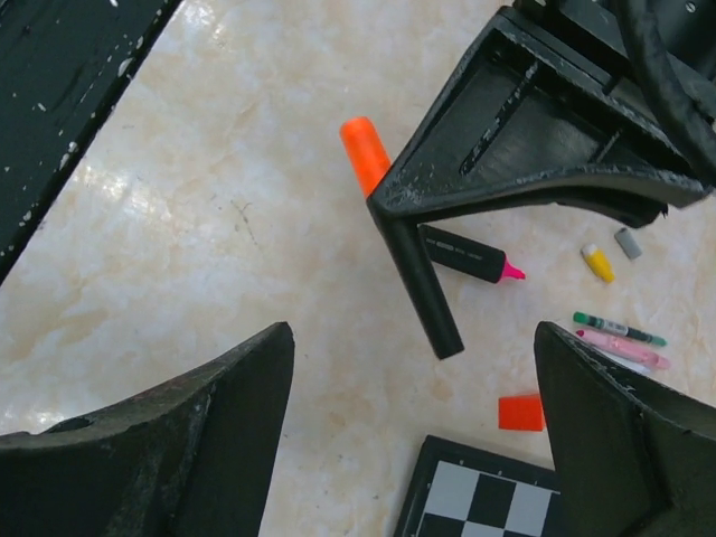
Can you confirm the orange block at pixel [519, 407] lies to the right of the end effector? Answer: Yes
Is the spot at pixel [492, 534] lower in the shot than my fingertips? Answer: Yes.
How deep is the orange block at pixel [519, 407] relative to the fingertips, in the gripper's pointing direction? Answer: About 9 centimeters.
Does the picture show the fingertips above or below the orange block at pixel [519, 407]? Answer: Above.
